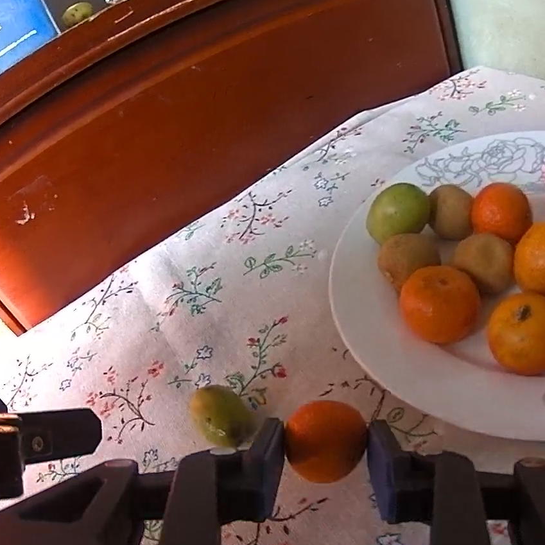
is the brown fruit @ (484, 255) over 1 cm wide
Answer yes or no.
Yes
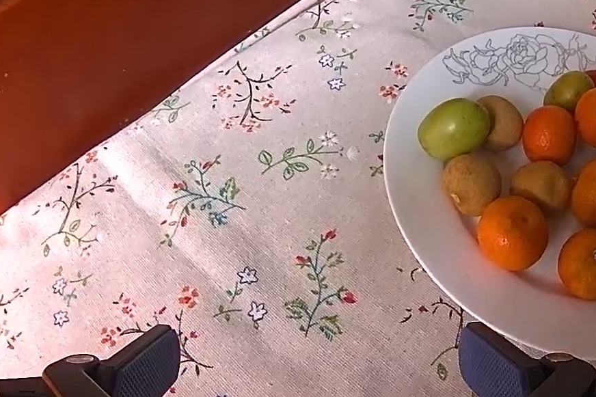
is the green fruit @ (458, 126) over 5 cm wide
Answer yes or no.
No
